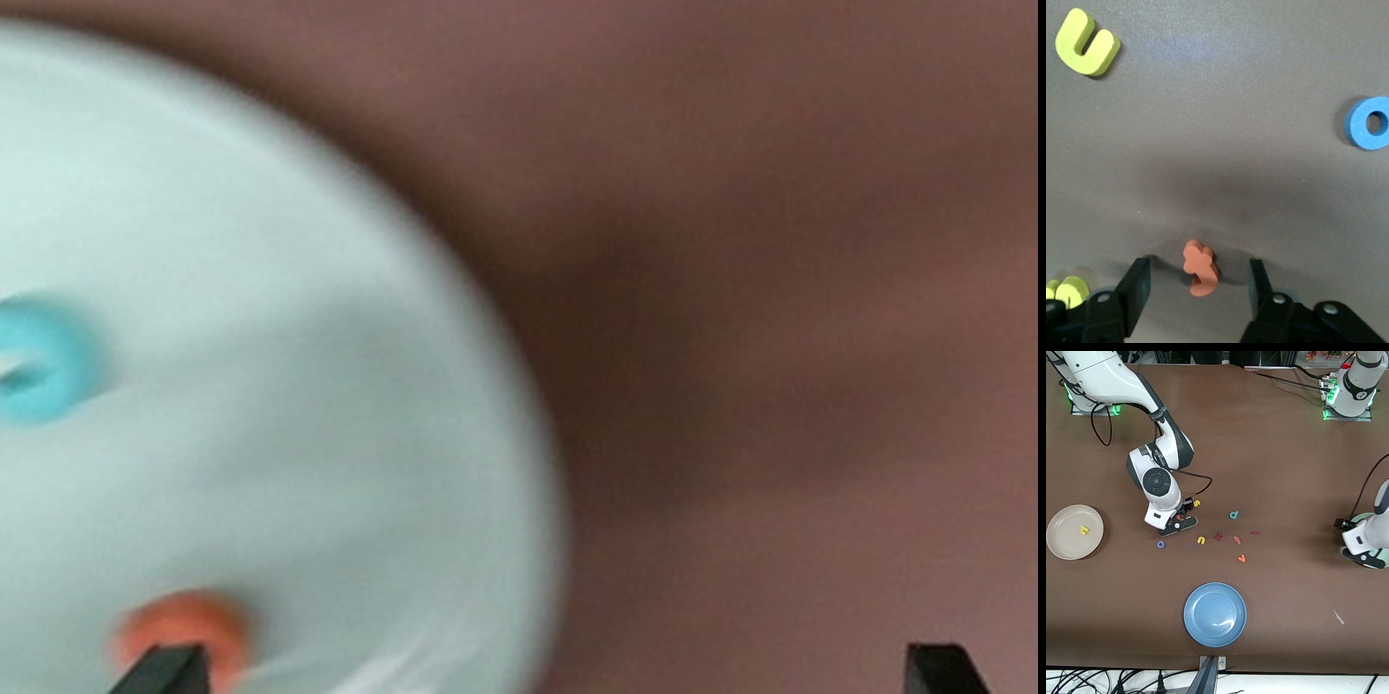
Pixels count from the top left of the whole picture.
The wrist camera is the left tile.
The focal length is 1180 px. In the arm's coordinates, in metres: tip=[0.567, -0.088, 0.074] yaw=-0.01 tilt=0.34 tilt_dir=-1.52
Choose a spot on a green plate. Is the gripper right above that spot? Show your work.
Green plate: pixel (417, 394)
Where the gripper would land: (574, 370)
Gap right in the picture ~ -0.030 m
Gap up in the picture ~ 0.004 m
Picture right, in the arm's axes = (cos(yaw), sin(yaw)) = (cos(-0.01), sin(-0.01)) = (1.000, -0.010)
Picture up, in the arm's axes = (-sin(yaw), cos(yaw)) = (0.010, 1.000)
Move = gap right * picture right + gap up * picture up = -0.030 * (1.000, -0.010) + 0.004 * (0.010, 1.000) = (-0.030, 0.004) m
Target = tip + move = (0.567, -0.088) + (-0.030, 0.004) = (0.537, -0.084) m
Distance to move = sqrt((-0.030)**2 + 0.004**2) = 0.030 m
Lined up (within 0.02 m)? 0.030 >= 0.02, so no
